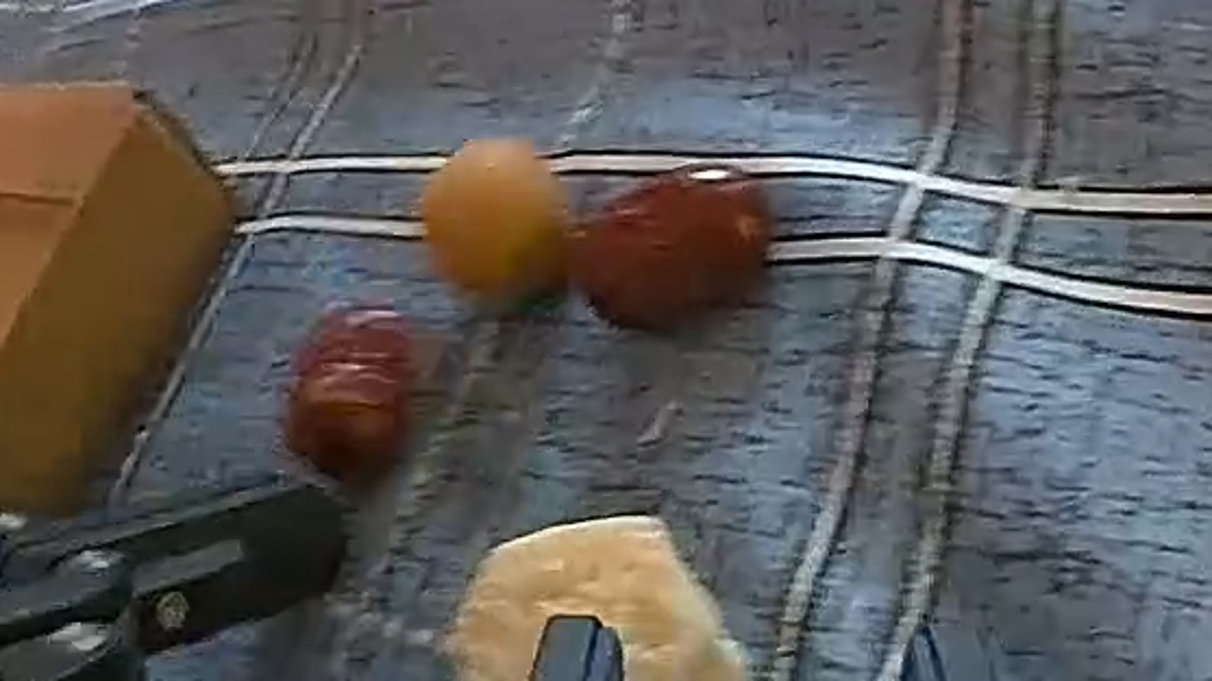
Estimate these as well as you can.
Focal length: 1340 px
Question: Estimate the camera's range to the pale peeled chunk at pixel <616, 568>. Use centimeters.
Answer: 15 cm.

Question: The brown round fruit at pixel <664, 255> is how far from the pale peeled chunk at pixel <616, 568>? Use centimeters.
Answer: 6 cm.

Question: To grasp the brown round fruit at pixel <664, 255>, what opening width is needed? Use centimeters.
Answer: 2 cm.

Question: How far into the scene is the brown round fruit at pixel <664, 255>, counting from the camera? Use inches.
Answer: 8 in.

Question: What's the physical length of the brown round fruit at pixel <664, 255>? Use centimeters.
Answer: 3 cm.

